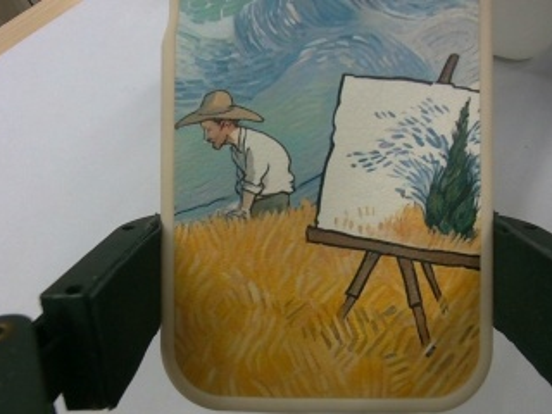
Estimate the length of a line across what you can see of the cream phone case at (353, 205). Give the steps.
True size ≈ 7.1 cm
Edge pixels: (163, 205), (489, 205)
Size in pixels = 489 − 163 = 326 px
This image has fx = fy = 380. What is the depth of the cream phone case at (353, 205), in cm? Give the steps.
Distance = focal length × true size ÷ size in pixels = 380 × 7.1 ÷ 326 = 8.3 cm
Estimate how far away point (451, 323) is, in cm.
8.0
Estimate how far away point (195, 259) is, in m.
0.081
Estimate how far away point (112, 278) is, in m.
0.065
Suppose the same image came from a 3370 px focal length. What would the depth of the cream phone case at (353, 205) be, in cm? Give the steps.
Distance = focal length × true size ÷ size in pixels = 3370 × 7.1 ÷ 326 = 73.4 cm
